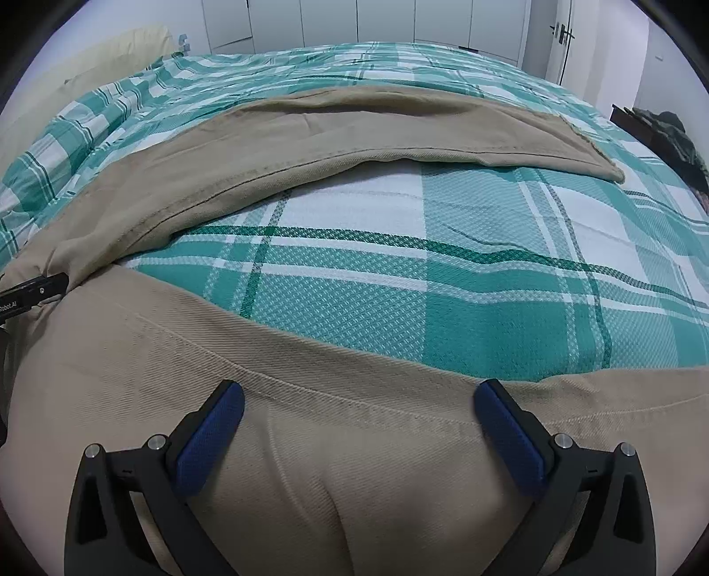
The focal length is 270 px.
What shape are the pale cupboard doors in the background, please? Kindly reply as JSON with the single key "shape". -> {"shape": "rectangular"}
Distance, the surface at [523, 503] to the surface at [356, 134]? Reply in plain English. -> They're about 250 millimetres apart.
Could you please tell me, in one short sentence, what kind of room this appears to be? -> It appears to be a bedroom.
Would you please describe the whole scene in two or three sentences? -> A tan garment is spread out on a bed with a teal and white plaid cover. Two black gripper fingers with blue pads are in front of it, and part of another black device is at the left edge. Pale cupboards and a white door are in the background.
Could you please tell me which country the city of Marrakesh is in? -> Morocco
Please tell me whether the surface at [356, 134] or the surface at [523, 503] is farther from the camera. Reply in plain English. -> The surface at [356, 134] is farther.
